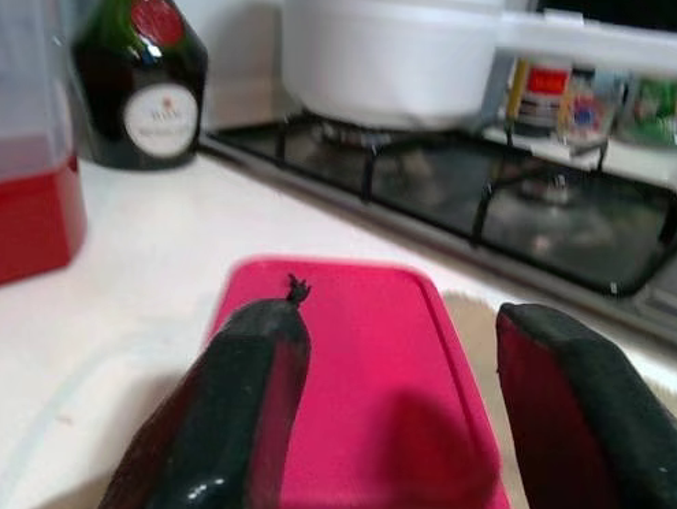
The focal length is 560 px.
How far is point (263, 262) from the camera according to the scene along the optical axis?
0.18m

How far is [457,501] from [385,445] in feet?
0.05

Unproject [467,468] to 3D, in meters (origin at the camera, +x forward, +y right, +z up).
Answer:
(0.101, 0.024, -0.040)

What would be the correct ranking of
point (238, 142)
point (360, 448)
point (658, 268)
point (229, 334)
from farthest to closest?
point (238, 142)
point (658, 268)
point (360, 448)
point (229, 334)

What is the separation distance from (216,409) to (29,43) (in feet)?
0.82

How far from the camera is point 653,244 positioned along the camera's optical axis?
37.8 centimetres

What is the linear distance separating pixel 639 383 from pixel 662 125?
76.8cm

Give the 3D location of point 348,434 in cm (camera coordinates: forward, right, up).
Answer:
(10.7, 0.2, -3.5)

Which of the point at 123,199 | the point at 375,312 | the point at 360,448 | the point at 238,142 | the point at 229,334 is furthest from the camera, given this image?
the point at 238,142

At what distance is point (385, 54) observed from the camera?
42.1cm

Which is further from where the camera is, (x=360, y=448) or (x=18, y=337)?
(x=18, y=337)

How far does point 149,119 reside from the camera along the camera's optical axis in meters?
0.42

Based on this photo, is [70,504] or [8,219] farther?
[8,219]

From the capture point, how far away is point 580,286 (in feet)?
1.00

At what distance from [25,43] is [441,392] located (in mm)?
239

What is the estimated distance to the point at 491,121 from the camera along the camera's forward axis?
27.21 inches

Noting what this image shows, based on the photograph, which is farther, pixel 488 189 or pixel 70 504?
pixel 488 189

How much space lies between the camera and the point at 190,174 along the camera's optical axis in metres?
0.45

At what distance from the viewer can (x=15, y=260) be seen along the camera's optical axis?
0.28 metres

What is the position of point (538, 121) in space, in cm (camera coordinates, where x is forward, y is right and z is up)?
(68.3, 24.7, 16.5)

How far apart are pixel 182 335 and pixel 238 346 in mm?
186

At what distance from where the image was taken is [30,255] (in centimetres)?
28.1

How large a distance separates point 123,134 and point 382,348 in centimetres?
34.8
